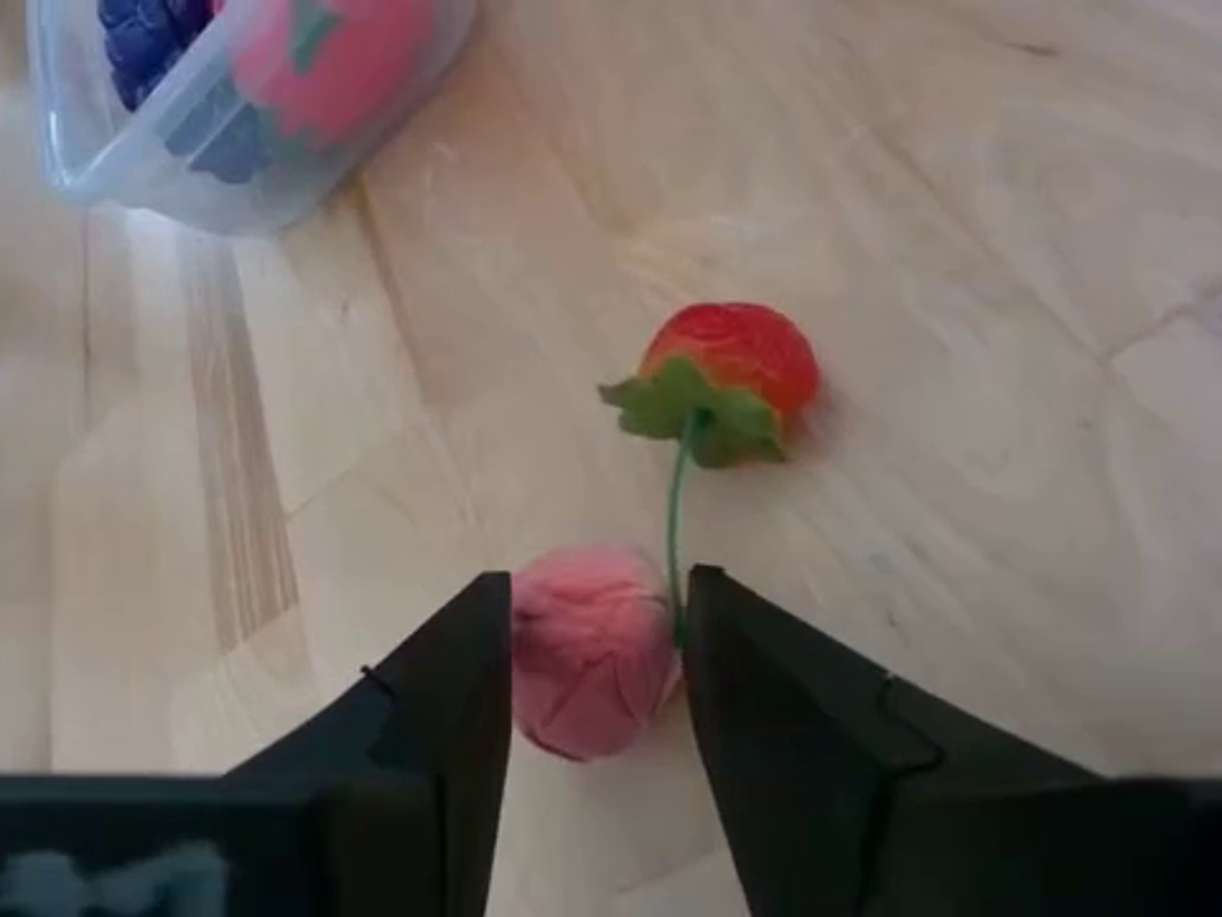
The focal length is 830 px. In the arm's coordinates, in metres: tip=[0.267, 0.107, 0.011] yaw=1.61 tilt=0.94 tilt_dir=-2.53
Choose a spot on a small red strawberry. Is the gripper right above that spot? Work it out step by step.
Small red strawberry: at (726, 375)
Going straight down, the gripper lands at: (595, 603)
Offset right in the image ≈ 0.019 m
Offset up in the image ≈ 0.030 m
Image right, in the arm's axes = (cos(yaw), sin(yaw)) = (cos(1.61), sin(1.61)) = (-0.039, 0.999)
Image up, in the arm's axes = (-sin(yaw), cos(yaw)) = (-0.999, -0.039)
Move = offset right · image right + offset up · image up = 0.019 · (-0.039, 0.999) + 0.030 · (-0.999, -0.039) = (-0.031, 0.018) m
Goal = tip + move = (0.267, 0.107) + (-0.031, 0.018) = (0.236, 0.125) m
Length of the move = √((-0.031)² + 0.018²) = 0.036 m
Lined up (within 0.02 m)? 0.036 ≥ 0.02, so no
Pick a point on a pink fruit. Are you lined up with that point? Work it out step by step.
Pink fruit: at (591, 676)
Going straight down, the gripper lands at: (595, 603)
Offset right in the image ≈ 0.001 m
Offset up in the image ≈ -0.010 m
Image right, in the arm's axes = (cos(yaw), sin(yaw)) = (cos(1.61), sin(1.61)) = (-0.039, 0.999)
Image up, in the arm's axes = (-sin(yaw), cos(yaw)) = (-0.999, -0.039)
Move = offset right · image right + offset up · image up = 0.001 · (-0.039, 0.999) + (-0.010) · (-0.999, -0.039) = (0.010, 0.001) m
Goal = tip + move = (0.267, 0.107) + (0.010, 0.001) = (0.277, 0.108) m
Length of the move = √(0.010² + 0.001²) = 0.010 m
Lined up (within 0.02 m)? 0.010 < 0.02, so yes
